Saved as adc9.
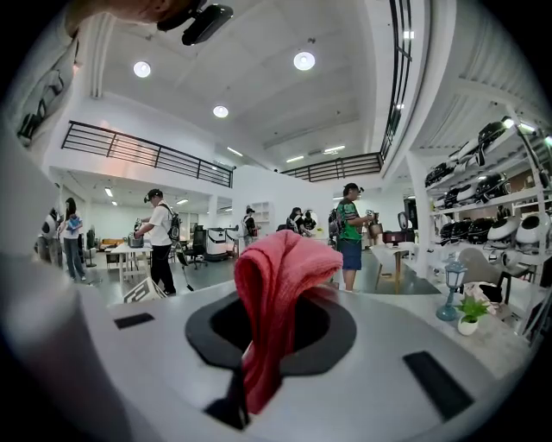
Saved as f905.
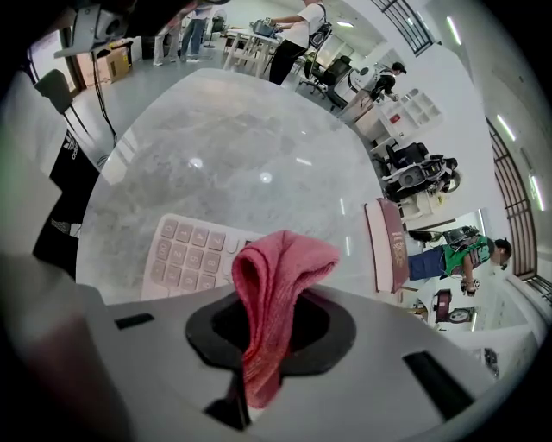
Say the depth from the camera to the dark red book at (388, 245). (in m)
0.23 m

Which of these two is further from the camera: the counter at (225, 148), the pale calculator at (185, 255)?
the counter

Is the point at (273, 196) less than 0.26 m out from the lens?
yep

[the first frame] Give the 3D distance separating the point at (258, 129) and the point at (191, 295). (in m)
6.94 m

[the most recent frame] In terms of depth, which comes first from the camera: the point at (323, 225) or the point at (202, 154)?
the point at (202, 154)

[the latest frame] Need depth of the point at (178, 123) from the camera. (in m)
0.15 m

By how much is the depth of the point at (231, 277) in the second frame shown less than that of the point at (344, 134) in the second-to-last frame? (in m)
5.45 m

